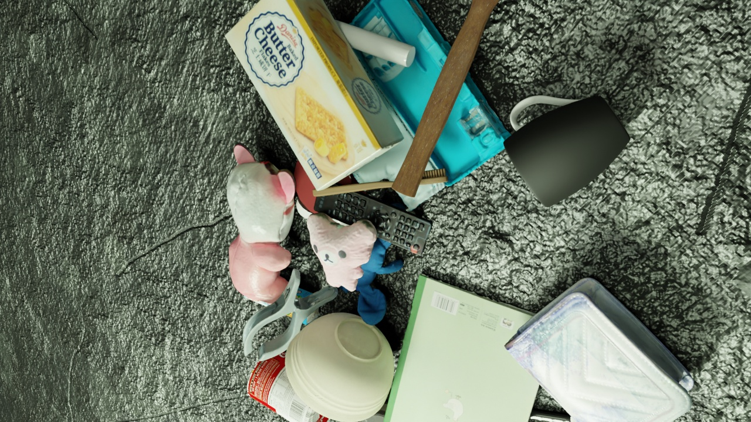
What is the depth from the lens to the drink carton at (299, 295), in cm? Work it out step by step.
Edge pixels: (257, 302), (308, 323)
Actual size parallel to the image plane ≈ 8.4 cm
Size in the image = √((308 - 257)² + (323 - 302)²) = 55 px
Focal length ≈ 540 px
Distance = focal length · actual size / size in the image = 540 · 8.4 / 55 = 82.5 cm
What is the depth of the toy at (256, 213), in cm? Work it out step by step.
Edge pixels: (250, 151), (250, 299)
Actual size parallel to the image plane ≈ 20.8 cm
Size in the image = 299 - 151 = 148 px
Distance = focal length · actual size / size in the image = 540 · 20.8 / 148 = 75.9 cm
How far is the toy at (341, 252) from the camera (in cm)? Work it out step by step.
Edge pixels: (329, 217), (330, 285)
Actual size parallel to the image plane ≈ 8.4 cm
Size in the image = √((330 - 329)² + (285 - 217)²) = 68 px
Distance = focal length · actual size / size in the image = 540 · 8.4 / 68 = 66.7 cm
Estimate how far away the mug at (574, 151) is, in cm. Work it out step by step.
Edge pixels: (516, 170), (610, 107)
Actual size parallel to the image plane ≈ 11.5 cm
Size in the image = √((610 - 516)² + (170 - 107)²) = 113 px
Distance = focal length · actual size / size in the image = 540 · 11.5 / 113 = 55.0 cm
